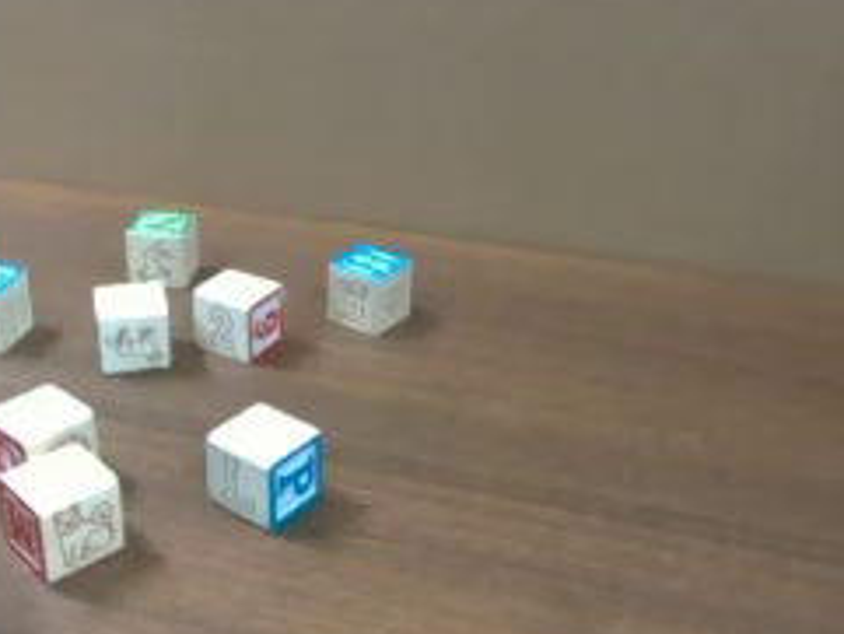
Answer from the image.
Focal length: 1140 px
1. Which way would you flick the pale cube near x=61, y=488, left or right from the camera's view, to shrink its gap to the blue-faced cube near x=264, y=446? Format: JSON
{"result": "right"}
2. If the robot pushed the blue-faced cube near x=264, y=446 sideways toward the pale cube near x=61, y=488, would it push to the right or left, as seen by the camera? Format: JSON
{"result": "left"}
